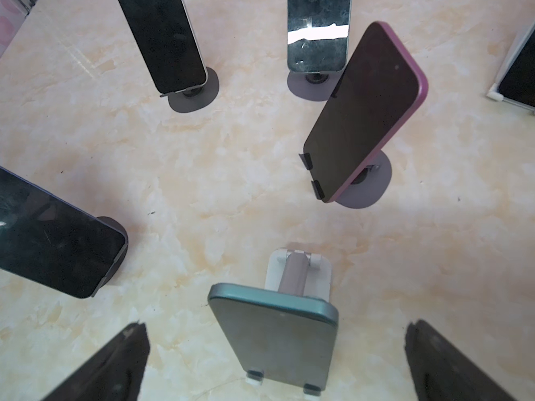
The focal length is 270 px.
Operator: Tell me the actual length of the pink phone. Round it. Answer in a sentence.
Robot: It's 15cm long.
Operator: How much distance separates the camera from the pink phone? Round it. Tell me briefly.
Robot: 21cm from the camera.
